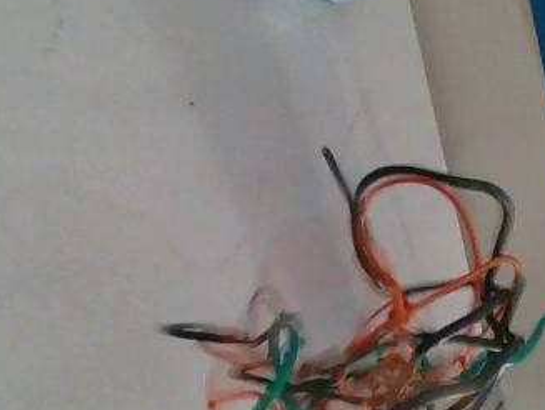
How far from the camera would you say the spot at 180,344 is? 32.4 cm
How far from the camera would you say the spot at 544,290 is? 76.1 cm
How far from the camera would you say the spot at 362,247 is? 51.4 cm
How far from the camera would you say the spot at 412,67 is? 70.4 cm
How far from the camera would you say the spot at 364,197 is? 53.6 cm
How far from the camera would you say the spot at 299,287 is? 42.6 cm
